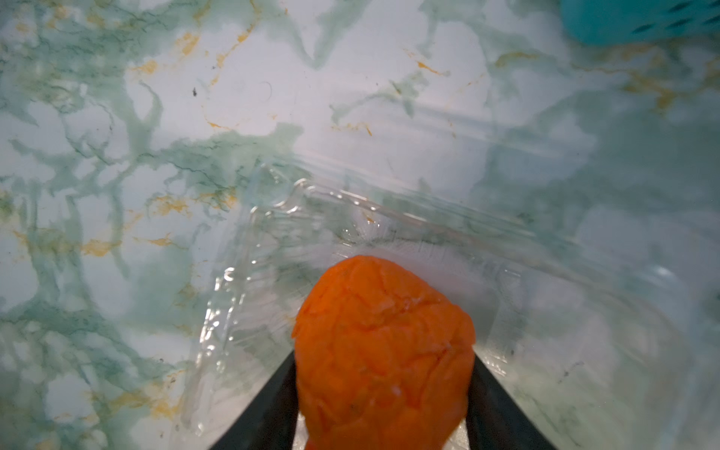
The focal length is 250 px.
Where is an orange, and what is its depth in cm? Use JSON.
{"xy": [386, 355], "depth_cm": 7.3}
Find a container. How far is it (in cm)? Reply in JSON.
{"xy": [581, 347], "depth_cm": 11.6}
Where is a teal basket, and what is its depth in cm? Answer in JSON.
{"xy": [601, 22], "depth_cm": 9.4}
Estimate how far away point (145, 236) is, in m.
0.167
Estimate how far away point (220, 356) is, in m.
0.156
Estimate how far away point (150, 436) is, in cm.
16.8
